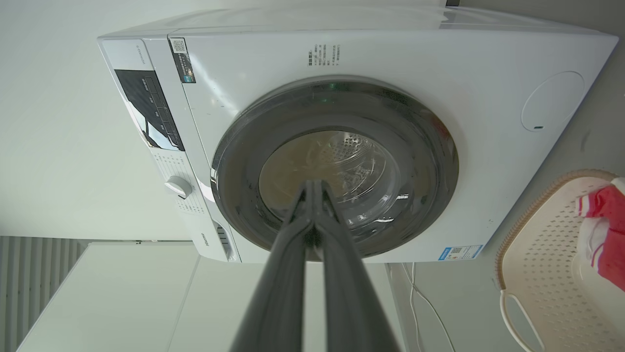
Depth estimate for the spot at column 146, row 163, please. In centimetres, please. About 120.7 centimetres
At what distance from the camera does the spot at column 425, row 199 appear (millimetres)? About 512 millimetres
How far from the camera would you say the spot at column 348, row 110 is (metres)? About 0.376 metres
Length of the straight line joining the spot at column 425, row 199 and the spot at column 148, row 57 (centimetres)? About 56.6 centimetres
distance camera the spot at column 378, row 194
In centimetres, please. About 60.3 centimetres
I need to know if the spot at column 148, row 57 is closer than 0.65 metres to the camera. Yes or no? Yes
